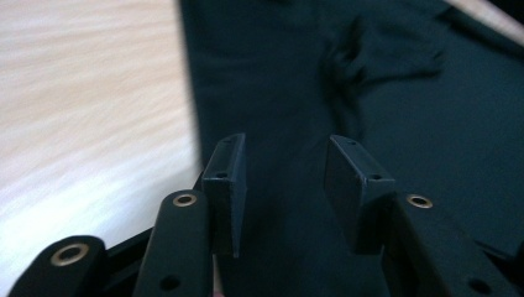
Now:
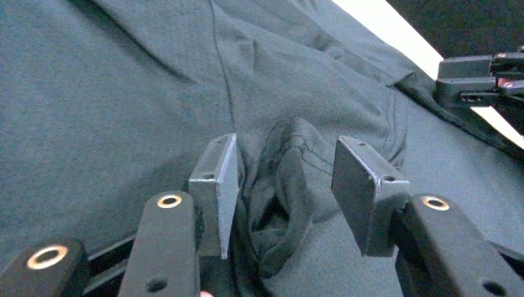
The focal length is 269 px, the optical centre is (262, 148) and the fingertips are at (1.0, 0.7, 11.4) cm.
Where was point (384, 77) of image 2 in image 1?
[430, 10]
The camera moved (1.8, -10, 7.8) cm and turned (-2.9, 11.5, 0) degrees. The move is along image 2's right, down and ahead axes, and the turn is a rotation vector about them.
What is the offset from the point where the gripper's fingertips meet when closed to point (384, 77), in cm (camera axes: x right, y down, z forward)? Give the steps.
In image 1: (430, 10)
Lens distortion: small
Corrected for the turn = (430, 10) rotated by (2.9, -11.5, 0) degrees = (366, 7)
Disparity in y = 7 - 77 = -70 px
Pixels from centre = 7 - 148 = -141 px
Depth = (focal length * move down - pixels from centre * move ahead) / disparity = (269 * (-10) - (-141) * 7.8) / (-70) = (-2690 - (-1099.8)) / (-70) = -1590.2 / (-70) = 22.7 cm
Right of the camera ~ 10.4 cm
Down from the camera ~ -6.1 cm
Offset = (right, down, depth) - fingertips = (10.4, -6.1, 22.7) - (1.0, 0.7, 11.4) = (9.4, -6.8, 11.3) cm
Would the fingertips close on that exact spot? no
